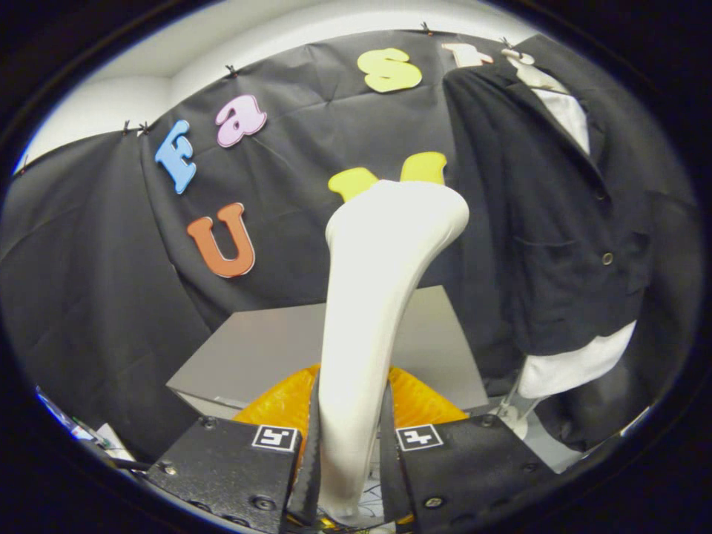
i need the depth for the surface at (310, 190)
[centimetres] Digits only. 73.1
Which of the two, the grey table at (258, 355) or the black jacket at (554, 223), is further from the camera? grey table
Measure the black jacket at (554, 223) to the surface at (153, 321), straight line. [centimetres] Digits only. 121.1
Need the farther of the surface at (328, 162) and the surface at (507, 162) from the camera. surface at (328, 162)
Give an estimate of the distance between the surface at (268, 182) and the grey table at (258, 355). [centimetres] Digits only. 63.3
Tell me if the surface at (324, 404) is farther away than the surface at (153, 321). no
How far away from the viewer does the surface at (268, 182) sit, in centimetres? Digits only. 72.4
